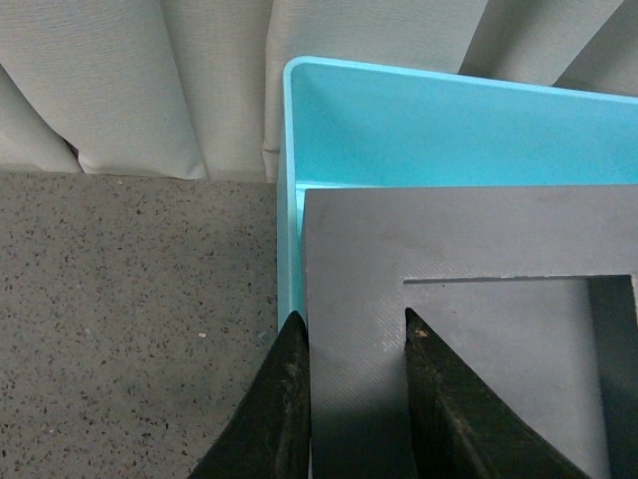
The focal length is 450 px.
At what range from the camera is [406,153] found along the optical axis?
0.295m

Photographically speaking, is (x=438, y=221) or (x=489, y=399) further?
(x=438, y=221)

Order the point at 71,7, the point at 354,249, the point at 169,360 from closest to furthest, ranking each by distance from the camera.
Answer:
the point at 354,249, the point at 71,7, the point at 169,360

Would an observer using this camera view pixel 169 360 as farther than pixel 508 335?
Yes

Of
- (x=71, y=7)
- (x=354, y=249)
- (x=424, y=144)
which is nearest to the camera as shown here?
(x=354, y=249)

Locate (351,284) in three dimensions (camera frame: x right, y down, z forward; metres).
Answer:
(0.007, 0.009, 0.092)

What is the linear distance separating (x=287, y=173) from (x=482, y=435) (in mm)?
145

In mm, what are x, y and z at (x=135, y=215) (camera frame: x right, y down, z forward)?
(-119, -15, 285)

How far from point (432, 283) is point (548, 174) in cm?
27.2

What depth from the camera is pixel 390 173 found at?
31.5 cm

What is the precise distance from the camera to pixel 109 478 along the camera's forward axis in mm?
215

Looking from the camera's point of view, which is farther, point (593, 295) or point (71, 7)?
point (71, 7)

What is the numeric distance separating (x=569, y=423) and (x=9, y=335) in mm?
263

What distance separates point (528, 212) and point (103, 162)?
9.77 inches

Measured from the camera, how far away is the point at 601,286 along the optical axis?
0.340 ft

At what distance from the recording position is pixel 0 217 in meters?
0.267

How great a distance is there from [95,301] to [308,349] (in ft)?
0.687

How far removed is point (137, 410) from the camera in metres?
0.232

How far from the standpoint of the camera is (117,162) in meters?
0.268

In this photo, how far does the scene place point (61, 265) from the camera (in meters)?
0.260

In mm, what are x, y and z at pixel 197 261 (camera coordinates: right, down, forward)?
(-76, 14, 279)

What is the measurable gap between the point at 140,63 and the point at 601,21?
22.3 cm

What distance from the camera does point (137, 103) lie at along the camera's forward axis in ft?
0.744
